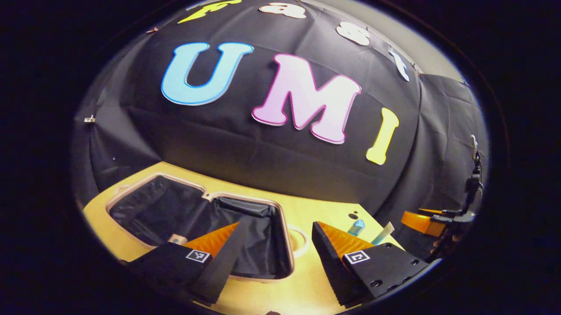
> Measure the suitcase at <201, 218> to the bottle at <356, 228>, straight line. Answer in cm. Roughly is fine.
46 cm.
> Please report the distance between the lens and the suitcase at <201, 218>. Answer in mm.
299 mm.
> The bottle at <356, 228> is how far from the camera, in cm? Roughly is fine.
36 cm.
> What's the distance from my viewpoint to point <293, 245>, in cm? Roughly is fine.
34 cm.
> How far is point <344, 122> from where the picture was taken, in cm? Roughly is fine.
49 cm.
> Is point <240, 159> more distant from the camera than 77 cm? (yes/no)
No.
